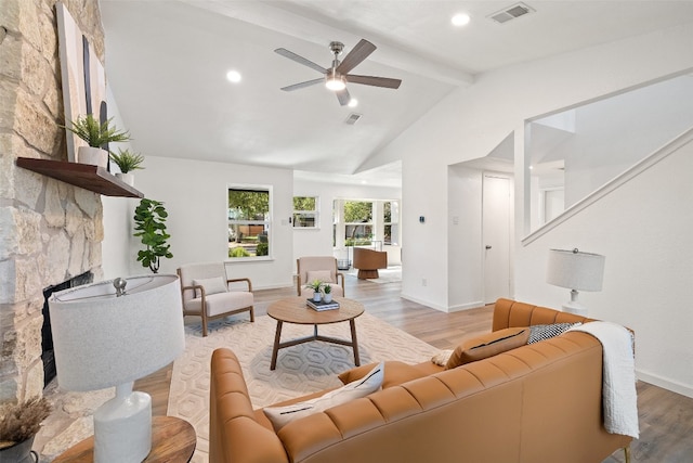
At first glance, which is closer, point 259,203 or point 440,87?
point 440,87

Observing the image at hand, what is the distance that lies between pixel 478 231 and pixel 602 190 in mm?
2168

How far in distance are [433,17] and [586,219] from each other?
244 centimetres

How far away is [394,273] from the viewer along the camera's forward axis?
28.0 ft

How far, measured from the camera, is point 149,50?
3.33 m

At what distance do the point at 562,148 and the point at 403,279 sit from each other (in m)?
3.29

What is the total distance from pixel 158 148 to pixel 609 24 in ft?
19.8

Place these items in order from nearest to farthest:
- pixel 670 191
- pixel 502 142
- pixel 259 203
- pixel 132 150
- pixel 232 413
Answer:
pixel 232 413, pixel 670 191, pixel 502 142, pixel 132 150, pixel 259 203

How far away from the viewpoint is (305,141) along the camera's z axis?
18.7ft

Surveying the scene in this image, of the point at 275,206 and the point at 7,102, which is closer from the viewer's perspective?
the point at 7,102

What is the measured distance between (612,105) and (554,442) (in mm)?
4937

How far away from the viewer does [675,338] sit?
103 inches

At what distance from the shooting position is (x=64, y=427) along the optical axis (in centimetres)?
157

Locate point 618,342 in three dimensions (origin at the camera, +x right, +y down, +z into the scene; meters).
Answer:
(1.42, 0.57, 1.66)

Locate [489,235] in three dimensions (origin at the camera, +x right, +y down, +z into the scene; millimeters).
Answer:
(2391, 72, 5328)

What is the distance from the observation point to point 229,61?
364 centimetres

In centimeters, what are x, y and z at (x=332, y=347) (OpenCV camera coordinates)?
(-15, 128, 353)

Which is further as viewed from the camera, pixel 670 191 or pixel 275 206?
pixel 275 206

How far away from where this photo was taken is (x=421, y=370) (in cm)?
202

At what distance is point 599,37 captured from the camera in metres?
3.05

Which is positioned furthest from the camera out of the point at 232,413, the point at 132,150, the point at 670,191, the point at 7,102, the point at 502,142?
the point at 132,150

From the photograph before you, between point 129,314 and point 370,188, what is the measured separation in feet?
29.3

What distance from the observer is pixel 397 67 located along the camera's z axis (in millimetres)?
3750
